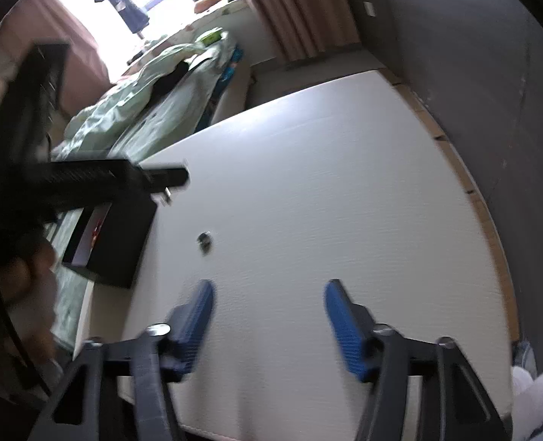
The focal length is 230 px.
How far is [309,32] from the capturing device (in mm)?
1123

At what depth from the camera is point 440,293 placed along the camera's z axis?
98 millimetres

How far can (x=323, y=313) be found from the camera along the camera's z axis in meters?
0.124

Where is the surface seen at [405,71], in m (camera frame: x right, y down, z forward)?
(0.607, -0.676, 0.768)

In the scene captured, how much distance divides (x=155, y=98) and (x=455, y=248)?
2.855 feet

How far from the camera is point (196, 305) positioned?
0.291 feet

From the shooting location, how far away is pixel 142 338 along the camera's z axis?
6.6 centimetres

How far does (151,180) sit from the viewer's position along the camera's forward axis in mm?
137

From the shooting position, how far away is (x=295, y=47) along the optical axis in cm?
122.1

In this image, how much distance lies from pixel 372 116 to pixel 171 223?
23.0cm

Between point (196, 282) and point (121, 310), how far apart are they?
0.358 feet

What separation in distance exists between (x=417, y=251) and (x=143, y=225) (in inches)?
10.53

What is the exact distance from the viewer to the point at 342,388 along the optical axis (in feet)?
0.312

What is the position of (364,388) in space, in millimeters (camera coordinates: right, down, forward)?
(48, 86, 90)

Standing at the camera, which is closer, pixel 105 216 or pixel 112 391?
pixel 112 391

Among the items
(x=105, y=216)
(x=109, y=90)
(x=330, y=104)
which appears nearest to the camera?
(x=105, y=216)

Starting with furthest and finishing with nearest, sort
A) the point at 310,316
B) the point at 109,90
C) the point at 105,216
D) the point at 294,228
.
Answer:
1. the point at 109,90
2. the point at 105,216
3. the point at 294,228
4. the point at 310,316

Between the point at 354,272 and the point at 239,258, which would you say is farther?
the point at 239,258

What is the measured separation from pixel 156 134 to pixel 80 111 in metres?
1.244

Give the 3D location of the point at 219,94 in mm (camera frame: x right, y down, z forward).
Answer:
(-213, -528, 857)

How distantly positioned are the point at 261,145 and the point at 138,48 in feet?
8.549

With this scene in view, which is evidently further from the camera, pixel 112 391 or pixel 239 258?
pixel 239 258

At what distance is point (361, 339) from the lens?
0.066m
